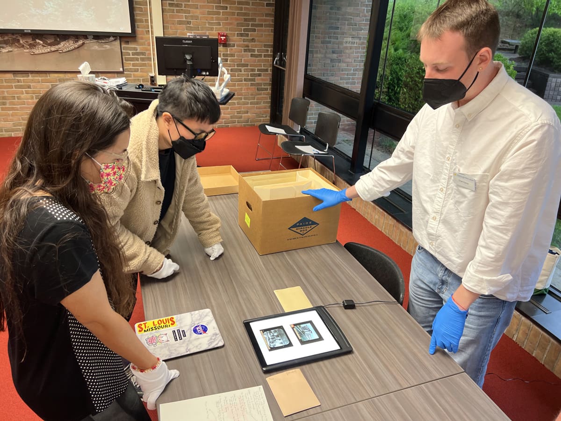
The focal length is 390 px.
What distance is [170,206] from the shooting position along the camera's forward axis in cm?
176

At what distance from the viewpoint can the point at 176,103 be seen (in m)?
1.58

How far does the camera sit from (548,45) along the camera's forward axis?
95.6 inches

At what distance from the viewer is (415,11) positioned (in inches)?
139

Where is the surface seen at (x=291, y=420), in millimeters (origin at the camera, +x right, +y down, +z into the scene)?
(32, 603, 1125)

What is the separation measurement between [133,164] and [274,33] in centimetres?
544

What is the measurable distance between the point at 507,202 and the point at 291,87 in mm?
4379

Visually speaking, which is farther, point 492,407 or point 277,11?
point 277,11

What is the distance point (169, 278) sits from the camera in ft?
5.44

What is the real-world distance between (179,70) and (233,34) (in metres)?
2.00

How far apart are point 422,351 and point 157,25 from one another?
5759 mm

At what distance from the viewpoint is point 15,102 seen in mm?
5457

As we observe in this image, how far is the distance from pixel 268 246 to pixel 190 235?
1.45 feet

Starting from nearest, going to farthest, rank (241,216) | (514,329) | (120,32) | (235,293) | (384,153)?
(235,293), (241,216), (514,329), (384,153), (120,32)

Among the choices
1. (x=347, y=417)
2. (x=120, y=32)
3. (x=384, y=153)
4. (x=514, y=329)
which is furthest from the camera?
(x=120, y=32)

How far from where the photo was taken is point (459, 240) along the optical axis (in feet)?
4.64

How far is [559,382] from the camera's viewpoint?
222 centimetres

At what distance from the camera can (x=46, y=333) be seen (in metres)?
1.02

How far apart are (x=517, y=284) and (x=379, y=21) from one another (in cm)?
319

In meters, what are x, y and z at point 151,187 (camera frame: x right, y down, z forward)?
(-0.51, -0.09, 1.56)

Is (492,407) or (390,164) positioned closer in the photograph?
(492,407)

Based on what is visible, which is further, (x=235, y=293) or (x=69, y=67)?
(x=69, y=67)

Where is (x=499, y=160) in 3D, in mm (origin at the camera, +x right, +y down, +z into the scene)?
(714, -162, 1273)
